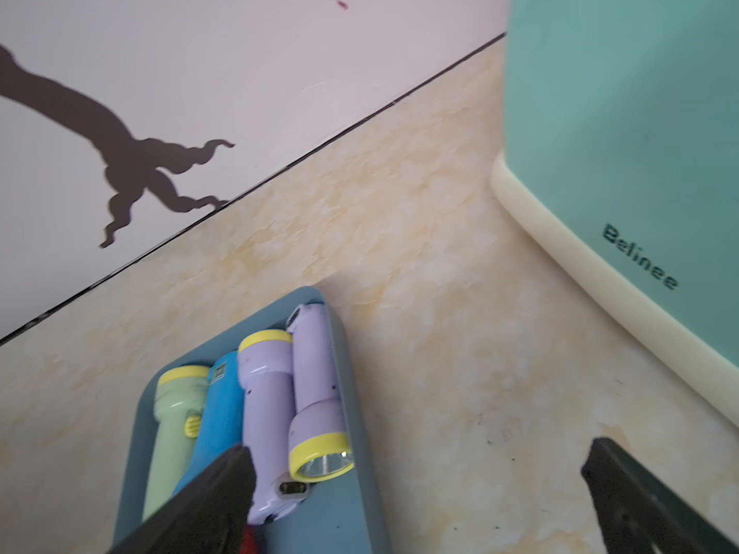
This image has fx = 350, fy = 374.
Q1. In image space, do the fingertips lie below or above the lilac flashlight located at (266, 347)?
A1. below

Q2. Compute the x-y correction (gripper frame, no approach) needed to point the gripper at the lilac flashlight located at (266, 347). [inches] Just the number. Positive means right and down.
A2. -4.9, 3.5

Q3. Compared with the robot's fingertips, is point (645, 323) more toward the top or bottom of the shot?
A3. top

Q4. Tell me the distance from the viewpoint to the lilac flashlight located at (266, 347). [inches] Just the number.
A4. 10.9

